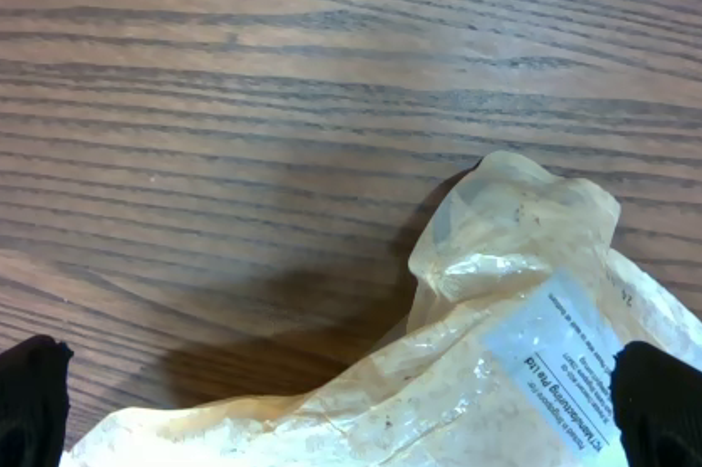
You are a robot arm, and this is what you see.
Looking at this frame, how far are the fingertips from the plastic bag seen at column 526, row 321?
2.9 in
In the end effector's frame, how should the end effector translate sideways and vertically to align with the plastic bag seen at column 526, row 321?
right: 1.9 in / down: 1.2 in
